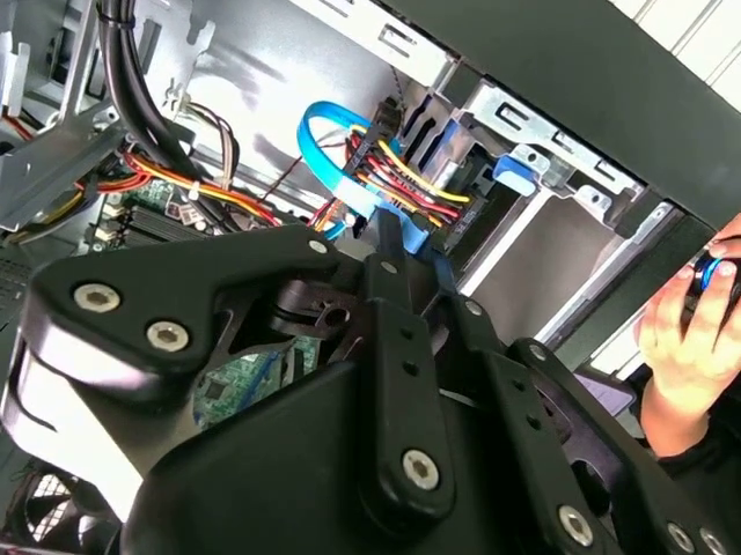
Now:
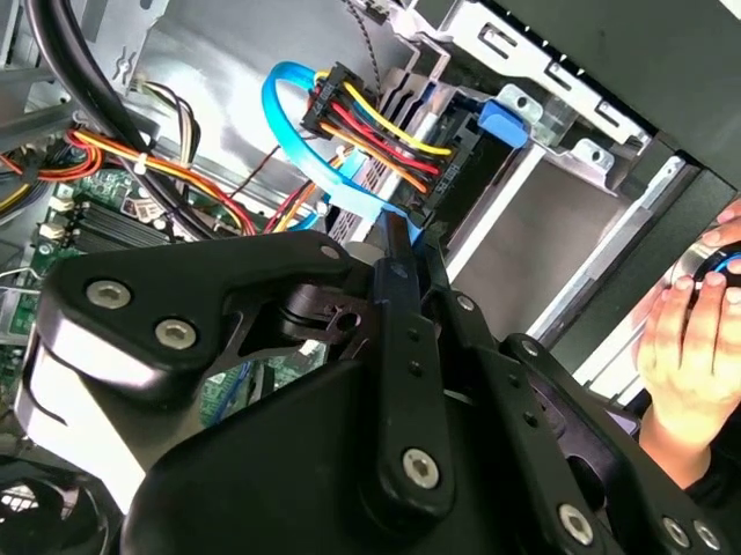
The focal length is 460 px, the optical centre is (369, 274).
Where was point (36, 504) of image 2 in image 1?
hidden
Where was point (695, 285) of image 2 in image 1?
[695, 274]
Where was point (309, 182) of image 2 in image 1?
[338, 198]
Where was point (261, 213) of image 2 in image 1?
[290, 212]
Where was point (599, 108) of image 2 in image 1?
[598, 166]
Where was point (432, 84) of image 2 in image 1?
[453, 123]
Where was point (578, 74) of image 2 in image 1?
[580, 141]
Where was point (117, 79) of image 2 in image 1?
[166, 106]
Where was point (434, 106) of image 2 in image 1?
[455, 151]
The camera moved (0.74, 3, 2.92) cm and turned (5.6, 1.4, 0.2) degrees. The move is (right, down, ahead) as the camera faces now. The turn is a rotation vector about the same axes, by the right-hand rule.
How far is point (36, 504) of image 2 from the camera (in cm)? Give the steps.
Same point in image 1: hidden, so can't triangulate
Depth by eye ~ 30.5 cm
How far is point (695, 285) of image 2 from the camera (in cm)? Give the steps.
Same point in image 1: (695, 274)
Lens distortion: small
Corrected for the turn = (695, 274) rotated by (-5.6, -1.4, -0.2) degrees = (680, 318)
Shift in y = 318 - 285 = 33 px
Pixels from centre = 318 - 274 = 44 px
Depth = (focal length * move down - pixels from centre * move ahead) / shift = (460 * 3 - 44 * 2.92) / 33 = (1380 - 128.48) / 33 = 1251.52 / 33 = 37.9 cm
